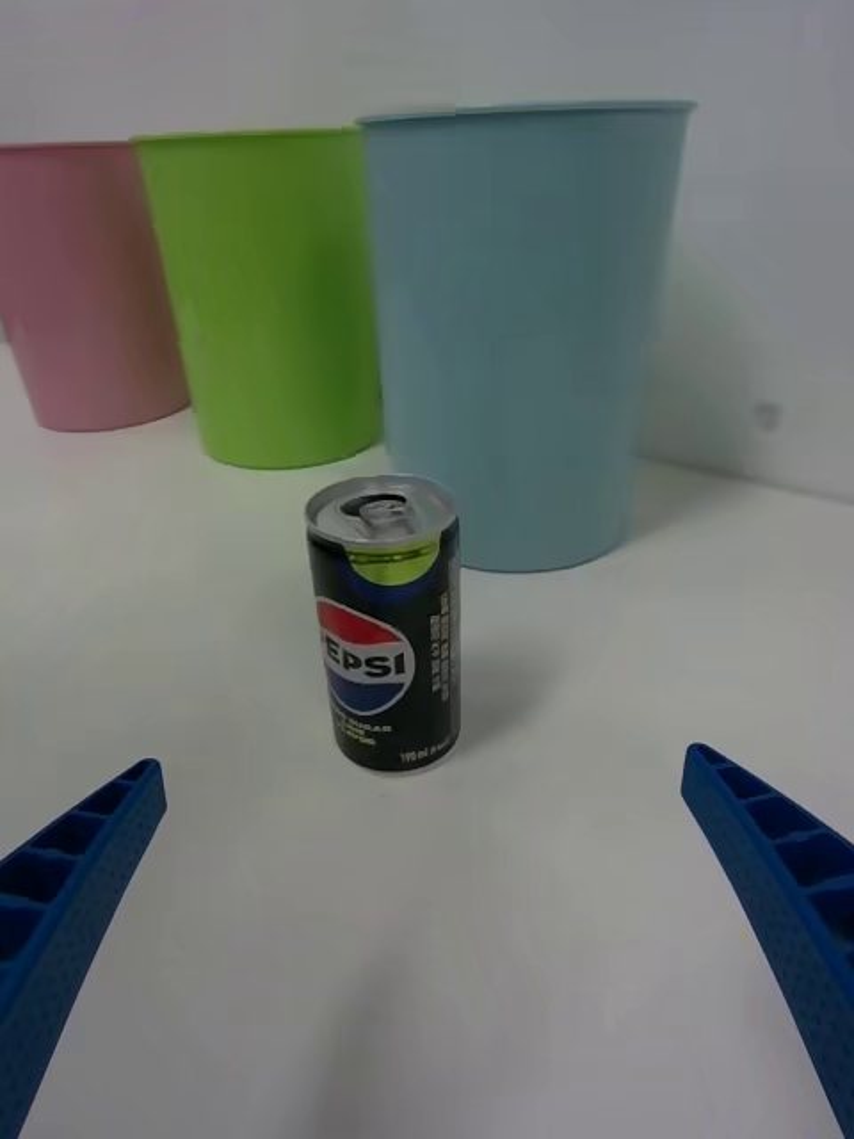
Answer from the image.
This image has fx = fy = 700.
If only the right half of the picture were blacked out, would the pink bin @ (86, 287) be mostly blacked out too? no
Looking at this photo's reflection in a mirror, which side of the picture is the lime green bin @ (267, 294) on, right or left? right
